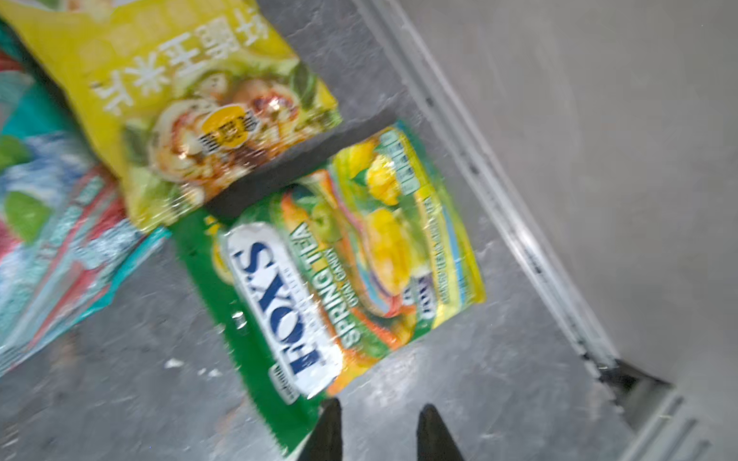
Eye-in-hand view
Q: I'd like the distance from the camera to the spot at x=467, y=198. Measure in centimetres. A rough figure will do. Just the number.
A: 25
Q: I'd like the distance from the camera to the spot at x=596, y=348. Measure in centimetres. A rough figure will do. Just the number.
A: 34
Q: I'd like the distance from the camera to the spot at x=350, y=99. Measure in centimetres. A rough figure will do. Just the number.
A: 23
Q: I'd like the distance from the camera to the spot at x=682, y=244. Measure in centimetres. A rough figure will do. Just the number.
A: 21
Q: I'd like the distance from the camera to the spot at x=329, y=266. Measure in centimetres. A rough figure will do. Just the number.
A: 19
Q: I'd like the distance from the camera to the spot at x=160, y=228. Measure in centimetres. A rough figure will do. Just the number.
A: 18
